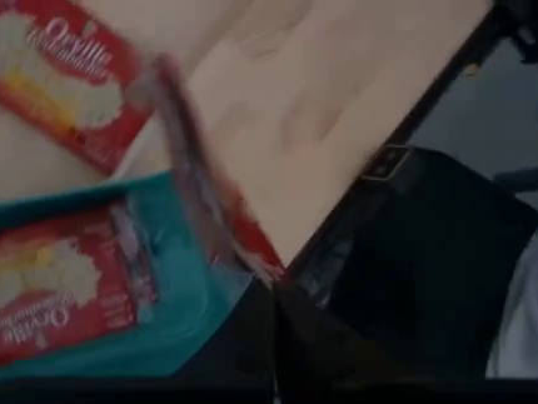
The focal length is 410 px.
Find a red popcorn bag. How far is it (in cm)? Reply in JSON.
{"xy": [28, 292], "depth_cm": 32.5}
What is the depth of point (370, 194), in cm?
40.7
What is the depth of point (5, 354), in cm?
33.1
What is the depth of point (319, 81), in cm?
40.7
